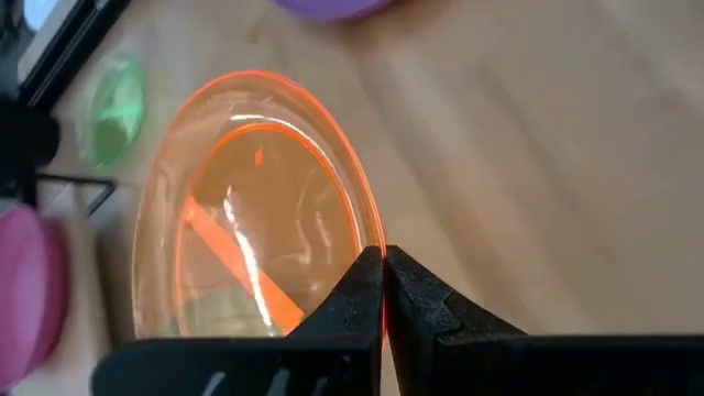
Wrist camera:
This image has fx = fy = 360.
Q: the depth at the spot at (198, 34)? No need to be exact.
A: 15 inches or so.
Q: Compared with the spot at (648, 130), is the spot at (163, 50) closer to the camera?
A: No
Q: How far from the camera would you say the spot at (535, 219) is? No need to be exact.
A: I'd estimate 8 inches.
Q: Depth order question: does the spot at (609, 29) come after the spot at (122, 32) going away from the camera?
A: No
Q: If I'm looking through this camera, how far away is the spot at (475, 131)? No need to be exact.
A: Looks like 9 inches.
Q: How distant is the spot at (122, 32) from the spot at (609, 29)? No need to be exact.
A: About 21 inches, straight-line.
